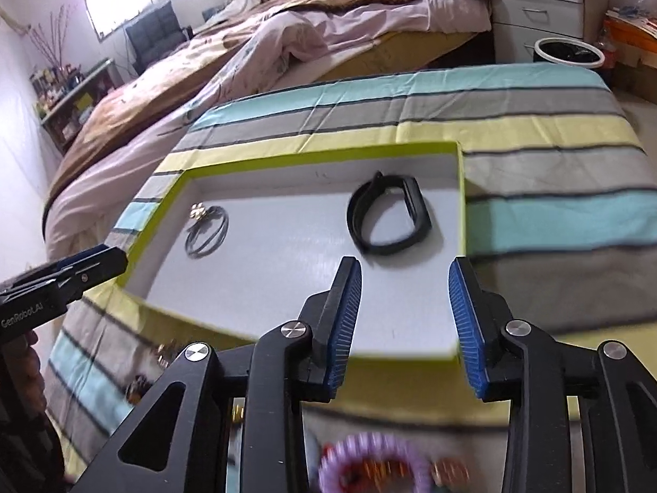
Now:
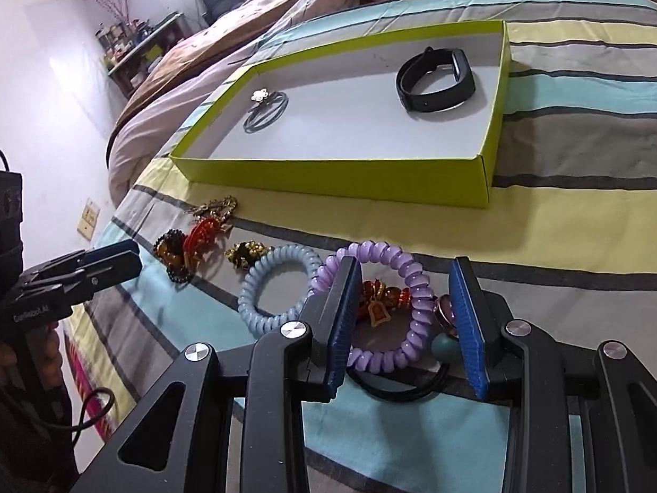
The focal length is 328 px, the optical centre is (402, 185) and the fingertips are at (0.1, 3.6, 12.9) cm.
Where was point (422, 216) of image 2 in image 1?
[398, 381]
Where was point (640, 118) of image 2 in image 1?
[599, 254]
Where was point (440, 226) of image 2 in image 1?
[420, 389]
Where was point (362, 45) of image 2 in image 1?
[304, 161]
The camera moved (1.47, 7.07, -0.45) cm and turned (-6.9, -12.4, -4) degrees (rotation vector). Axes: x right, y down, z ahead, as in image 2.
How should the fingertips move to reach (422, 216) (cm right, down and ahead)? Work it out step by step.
Same point in image 1: (398, 381)
Lens distortion: too large to triangulate
Depth ≈ 16.4 cm
Right of the camera = (x − centre x) × depth ÷ focal length = (422 − 402) × 16.4 ÷ 328 = 1.0 cm
Down from the camera = (y − centre y) × depth ÷ focal length = (216 − 185) × 16.4 ÷ 328 = 1.5 cm
From the fingertips = (right, down, depth) − fingertips = (1.0, 1.5, 16.4) − (0.1, 3.6, 12.9) = (0.9, -2.1, 3.5) cm
Is that point where the fingertips would close? no
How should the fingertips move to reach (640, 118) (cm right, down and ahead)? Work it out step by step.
Same point in image 1: (599, 254)
Lens distortion: too large to triangulate
Depth ≈ 15.4 cm
Right of the camera ≈ 14.2 cm
Down from the camera ≈ -4.0 cm
From the fingertips = (right, down, depth) − fingertips = (14.2, -4.0, 15.4) − (0.1, 3.6, 12.9) = (14.1, -7.6, 2.5) cm
Is that point where the fingertips would close? no
